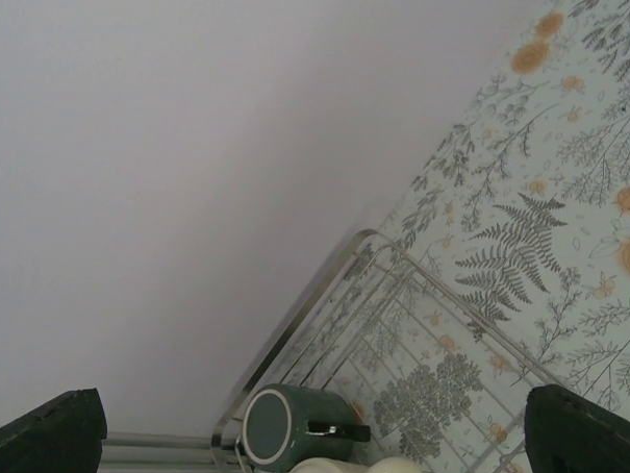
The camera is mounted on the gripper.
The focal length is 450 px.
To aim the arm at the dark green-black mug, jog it 0.008 meters to the left and 0.261 meters down.
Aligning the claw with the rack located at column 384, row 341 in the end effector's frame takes 0.088 meters to the right and 0.245 meters down.
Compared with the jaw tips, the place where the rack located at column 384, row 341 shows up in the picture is higher.
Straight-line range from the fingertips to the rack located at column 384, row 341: 0.442 meters.
